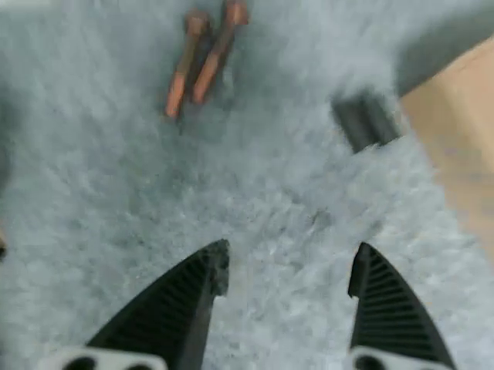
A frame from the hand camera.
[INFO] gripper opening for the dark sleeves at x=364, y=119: 3.0 cm
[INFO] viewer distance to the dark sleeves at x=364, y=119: 23.4 cm
